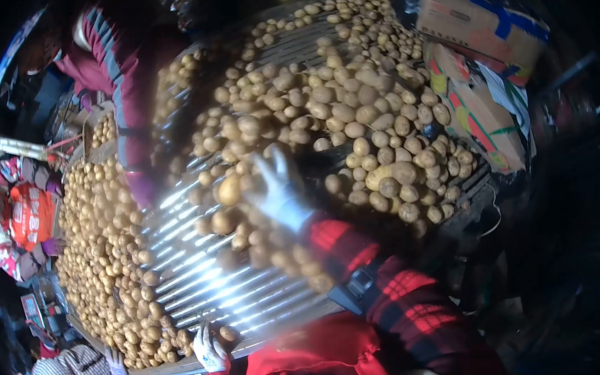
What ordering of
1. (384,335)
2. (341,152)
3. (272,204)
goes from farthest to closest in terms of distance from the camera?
(341,152)
(272,204)
(384,335)

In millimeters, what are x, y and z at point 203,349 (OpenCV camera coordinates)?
(-250, 408, 403)

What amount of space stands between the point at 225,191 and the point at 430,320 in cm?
45.2

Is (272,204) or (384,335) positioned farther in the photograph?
(272,204)

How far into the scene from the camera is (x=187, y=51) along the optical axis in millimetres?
616

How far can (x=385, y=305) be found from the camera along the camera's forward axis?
260 millimetres

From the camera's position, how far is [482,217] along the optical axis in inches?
42.61

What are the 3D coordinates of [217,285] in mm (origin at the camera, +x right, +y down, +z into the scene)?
(-225, 260, 513)

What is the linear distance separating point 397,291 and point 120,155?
0.640 m

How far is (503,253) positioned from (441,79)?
1570mm

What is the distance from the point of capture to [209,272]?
0.521 meters

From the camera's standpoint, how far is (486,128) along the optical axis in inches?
15.11

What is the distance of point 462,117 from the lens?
43.3cm

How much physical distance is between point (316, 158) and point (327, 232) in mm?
235

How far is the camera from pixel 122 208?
1.712ft

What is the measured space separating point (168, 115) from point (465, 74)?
2.792 feet

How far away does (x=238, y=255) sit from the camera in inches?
20.61

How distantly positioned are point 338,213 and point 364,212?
61 mm

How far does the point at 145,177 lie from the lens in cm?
55.9

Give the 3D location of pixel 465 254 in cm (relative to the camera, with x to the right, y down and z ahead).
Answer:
(106.8, 40.3, 105.2)

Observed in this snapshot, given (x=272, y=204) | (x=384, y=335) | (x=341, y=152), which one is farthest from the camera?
(x=341, y=152)
